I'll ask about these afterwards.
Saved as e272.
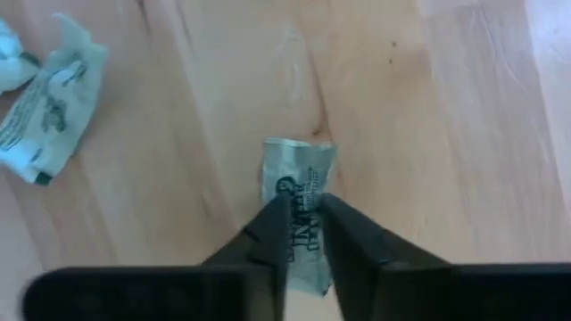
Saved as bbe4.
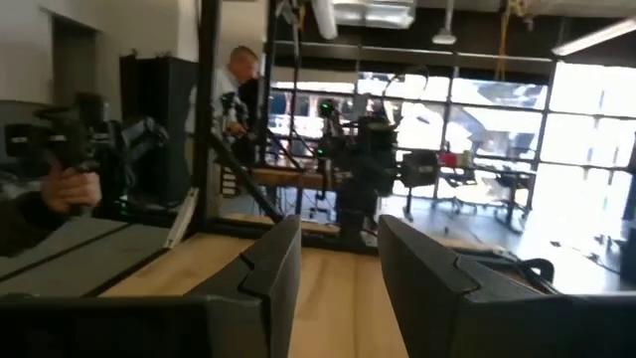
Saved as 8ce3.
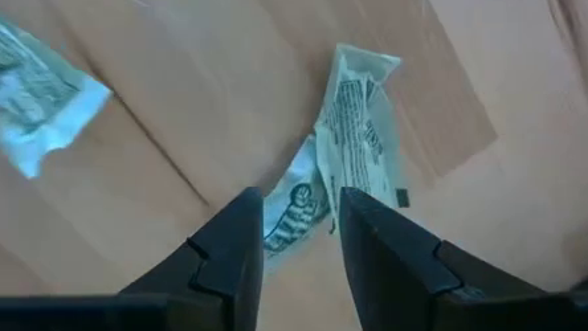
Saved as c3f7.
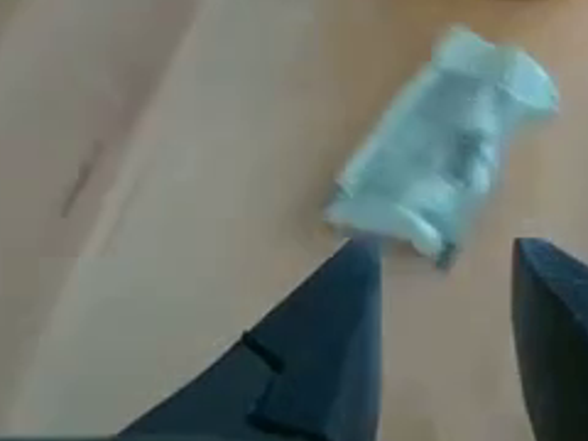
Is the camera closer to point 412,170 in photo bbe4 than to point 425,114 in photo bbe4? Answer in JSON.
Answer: {"answer": true}
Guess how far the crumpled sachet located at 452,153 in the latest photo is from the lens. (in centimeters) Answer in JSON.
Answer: {"answer_cm": 16.6}
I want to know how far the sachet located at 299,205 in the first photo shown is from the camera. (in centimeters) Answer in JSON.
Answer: {"answer_cm": 10.0}
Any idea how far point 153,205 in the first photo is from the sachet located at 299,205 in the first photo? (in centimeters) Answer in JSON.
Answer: {"answer_cm": 5.2}
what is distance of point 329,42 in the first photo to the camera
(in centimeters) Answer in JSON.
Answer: {"answer_cm": 10.3}
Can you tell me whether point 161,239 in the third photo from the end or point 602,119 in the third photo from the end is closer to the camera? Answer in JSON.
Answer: {"answer": "point 161,239 in the third photo from the end"}
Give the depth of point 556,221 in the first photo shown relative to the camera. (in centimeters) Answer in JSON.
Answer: {"answer_cm": 11.7}
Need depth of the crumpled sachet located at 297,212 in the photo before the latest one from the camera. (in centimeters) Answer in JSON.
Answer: {"answer_cm": 14.5}
